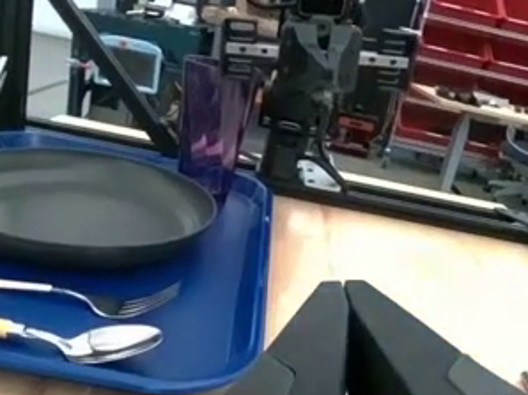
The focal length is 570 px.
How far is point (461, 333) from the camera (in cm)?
49.5
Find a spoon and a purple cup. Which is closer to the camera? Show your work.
Spoon: at (107, 344), depth ≈ 35.2 cm
Purple cup: at (217, 105), depth ≈ 62.7 cm
Comparison: 35.2 < 62.7
Closer: spoon
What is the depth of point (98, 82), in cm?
262.6
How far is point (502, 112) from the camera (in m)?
3.19
